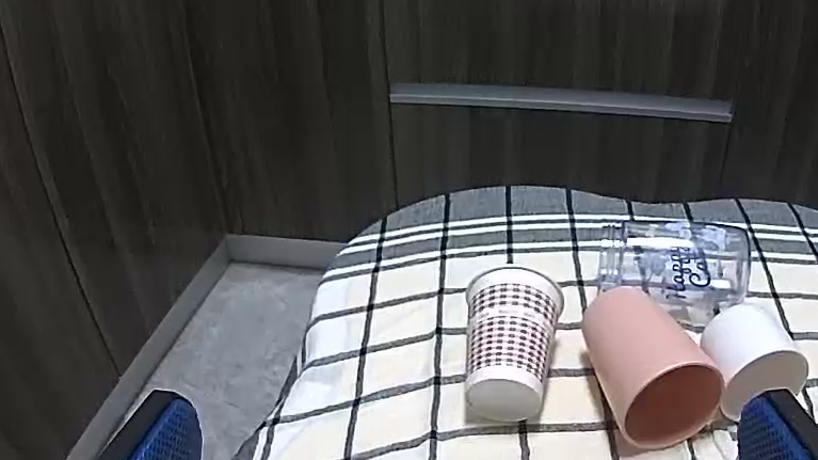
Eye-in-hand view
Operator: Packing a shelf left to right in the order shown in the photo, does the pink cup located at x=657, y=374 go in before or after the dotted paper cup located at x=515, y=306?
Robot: After
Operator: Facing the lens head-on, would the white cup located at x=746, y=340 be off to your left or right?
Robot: Left
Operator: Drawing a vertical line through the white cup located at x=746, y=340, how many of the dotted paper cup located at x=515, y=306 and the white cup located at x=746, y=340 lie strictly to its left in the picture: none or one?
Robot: One
